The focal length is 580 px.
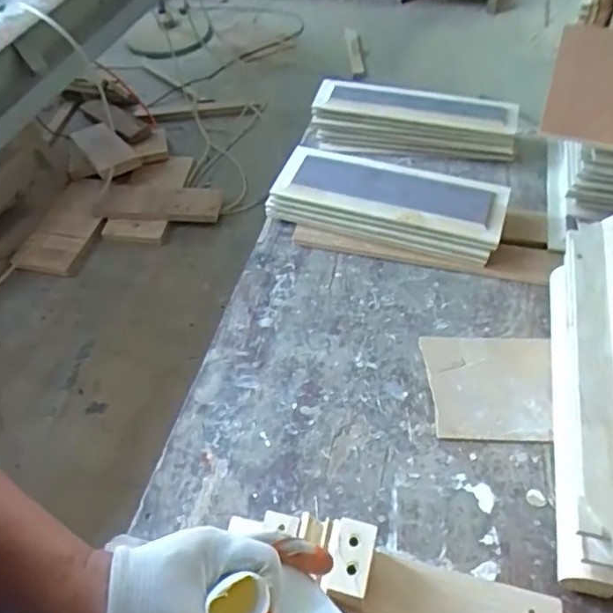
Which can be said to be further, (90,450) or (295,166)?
(90,450)

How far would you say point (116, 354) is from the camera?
5.495ft

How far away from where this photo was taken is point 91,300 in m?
1.812

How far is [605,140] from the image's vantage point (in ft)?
2.505

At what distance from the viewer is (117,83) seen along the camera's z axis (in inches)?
87.42

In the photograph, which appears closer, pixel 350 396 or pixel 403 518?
pixel 403 518

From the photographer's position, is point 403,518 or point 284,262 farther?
point 284,262

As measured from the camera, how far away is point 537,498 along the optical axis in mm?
665

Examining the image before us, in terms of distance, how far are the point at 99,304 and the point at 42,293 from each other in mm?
163

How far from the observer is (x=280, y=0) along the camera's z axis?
8.373 ft

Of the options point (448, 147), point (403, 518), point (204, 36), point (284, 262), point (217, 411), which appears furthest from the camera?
point (204, 36)

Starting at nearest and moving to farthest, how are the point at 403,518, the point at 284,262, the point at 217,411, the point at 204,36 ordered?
the point at 403,518 → the point at 217,411 → the point at 284,262 → the point at 204,36

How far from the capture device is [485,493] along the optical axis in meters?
0.670

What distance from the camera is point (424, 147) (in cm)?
101.5

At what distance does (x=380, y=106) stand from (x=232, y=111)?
1.357 meters

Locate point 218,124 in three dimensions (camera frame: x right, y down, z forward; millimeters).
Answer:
(-338, -702, 2230)

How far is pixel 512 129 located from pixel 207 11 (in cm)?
196.9

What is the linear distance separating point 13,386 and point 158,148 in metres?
0.952

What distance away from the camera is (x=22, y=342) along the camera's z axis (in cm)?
165.2

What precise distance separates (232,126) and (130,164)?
0.470 metres

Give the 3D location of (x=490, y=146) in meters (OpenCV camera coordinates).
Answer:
(0.314, -0.273, 0.982)

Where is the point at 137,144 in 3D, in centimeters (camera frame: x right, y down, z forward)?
(-61.9, -59.4, 212.4)

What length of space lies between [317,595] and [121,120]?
2.269m
